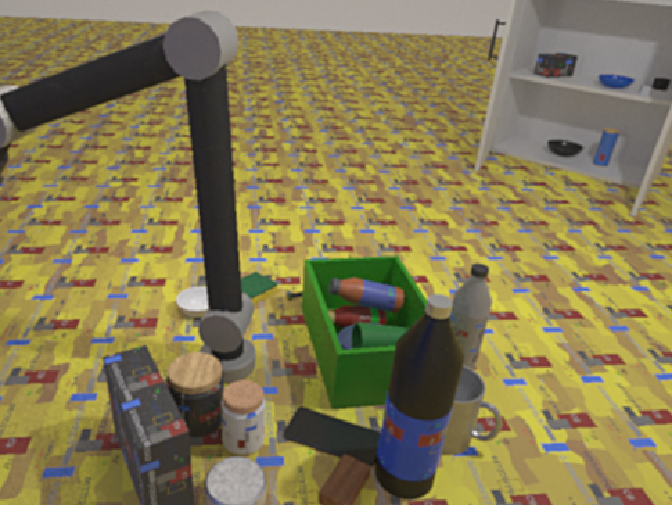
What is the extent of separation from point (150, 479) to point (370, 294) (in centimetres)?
53.1

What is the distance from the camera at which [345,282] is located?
3.504 ft

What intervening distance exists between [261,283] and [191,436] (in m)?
0.428

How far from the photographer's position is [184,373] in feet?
2.708

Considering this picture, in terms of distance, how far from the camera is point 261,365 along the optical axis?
1015mm

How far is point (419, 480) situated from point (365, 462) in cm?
9.2

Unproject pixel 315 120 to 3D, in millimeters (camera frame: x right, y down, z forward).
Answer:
(-93, -580, 2455)

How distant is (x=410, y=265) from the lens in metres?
1.386

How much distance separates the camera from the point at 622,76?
6.582ft

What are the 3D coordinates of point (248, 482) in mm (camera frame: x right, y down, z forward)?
(-120, 314, 752)

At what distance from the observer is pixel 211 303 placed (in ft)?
3.002

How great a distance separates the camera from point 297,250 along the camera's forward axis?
1408 millimetres

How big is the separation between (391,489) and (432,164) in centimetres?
144.8

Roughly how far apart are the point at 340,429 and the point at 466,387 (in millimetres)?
213

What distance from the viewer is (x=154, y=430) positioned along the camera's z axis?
2.188 feet

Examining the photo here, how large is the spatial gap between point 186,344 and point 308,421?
0.301 meters

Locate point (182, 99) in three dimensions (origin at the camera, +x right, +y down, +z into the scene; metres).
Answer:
(-0.727, -0.722, 2.609)

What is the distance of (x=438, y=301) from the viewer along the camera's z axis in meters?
0.680
